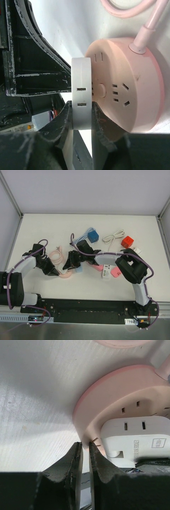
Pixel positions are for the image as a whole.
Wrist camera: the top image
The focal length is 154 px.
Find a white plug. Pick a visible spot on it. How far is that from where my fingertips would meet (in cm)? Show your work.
Where the fingertips would meet: pixel (81, 102), depth ≈ 14.9 cm
White plug: pixel (81, 94), depth ≈ 12.6 cm
Ahead = object depth - fingertip depth = 12.6 - 14.9 = -2.3 cm
Right of the fingertips ≈ 0.0 cm
Down from the fingertips ≈ -0.9 cm
Total distance = sqrt(ahead^2 + right^2 + down^2) = sqrt((-2.3)^2 + 0.0^2 + (-0.9)^2) = 2.5 cm
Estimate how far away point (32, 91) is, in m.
0.172
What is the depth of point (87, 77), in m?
0.127
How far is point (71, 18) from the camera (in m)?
0.222
